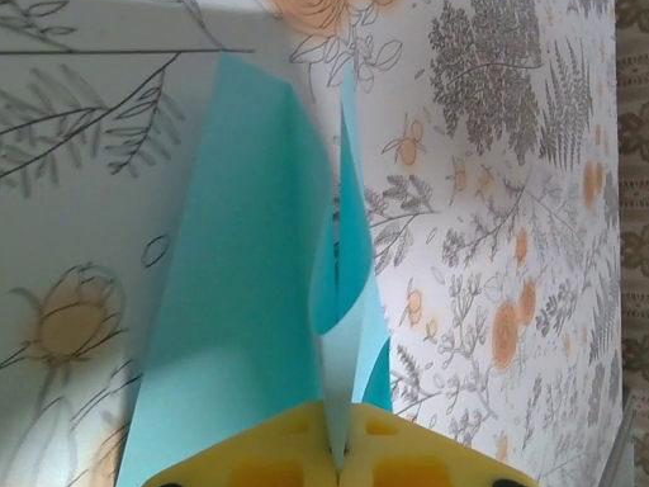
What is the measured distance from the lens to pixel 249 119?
130 millimetres

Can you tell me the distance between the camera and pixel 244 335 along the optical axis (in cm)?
12.8

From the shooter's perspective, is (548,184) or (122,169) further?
(548,184)

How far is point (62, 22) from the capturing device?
0.096 metres

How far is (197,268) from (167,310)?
1.2cm

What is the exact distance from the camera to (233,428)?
127mm

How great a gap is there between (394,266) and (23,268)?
0.128 m

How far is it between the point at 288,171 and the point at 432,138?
0.093 m

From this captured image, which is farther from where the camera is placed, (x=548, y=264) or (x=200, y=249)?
(x=548, y=264)

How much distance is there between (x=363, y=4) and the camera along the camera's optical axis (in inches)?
6.69

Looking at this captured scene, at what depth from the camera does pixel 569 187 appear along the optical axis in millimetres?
377

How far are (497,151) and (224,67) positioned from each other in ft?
0.602

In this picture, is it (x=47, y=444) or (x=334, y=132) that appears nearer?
(x=47, y=444)

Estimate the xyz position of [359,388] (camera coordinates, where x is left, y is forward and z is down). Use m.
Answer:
(-0.012, 0.170, 0.050)

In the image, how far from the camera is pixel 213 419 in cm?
12.2

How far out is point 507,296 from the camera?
28.2cm

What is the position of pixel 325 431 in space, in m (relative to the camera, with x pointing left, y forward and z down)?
(0.000, 0.077, 0.030)
